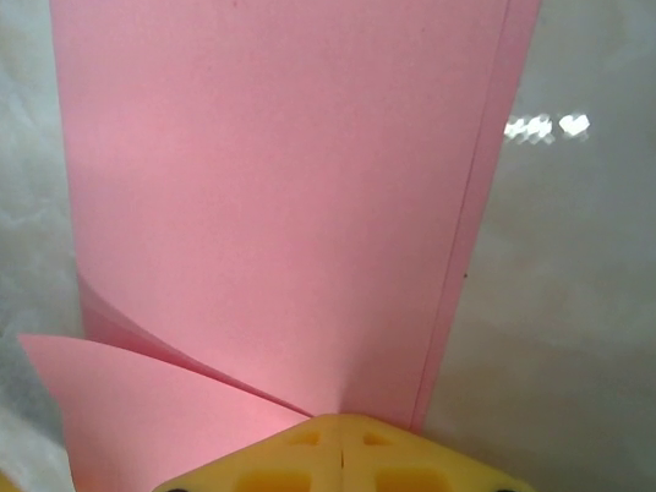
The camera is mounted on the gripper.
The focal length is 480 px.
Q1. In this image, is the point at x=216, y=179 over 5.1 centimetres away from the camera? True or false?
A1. true

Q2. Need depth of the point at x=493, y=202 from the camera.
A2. approximately 6.4 centimetres

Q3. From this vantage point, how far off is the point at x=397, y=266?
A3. approximately 7.5 centimetres

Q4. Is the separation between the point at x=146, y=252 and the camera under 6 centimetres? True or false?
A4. false

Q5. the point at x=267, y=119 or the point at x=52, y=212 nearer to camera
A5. the point at x=267, y=119

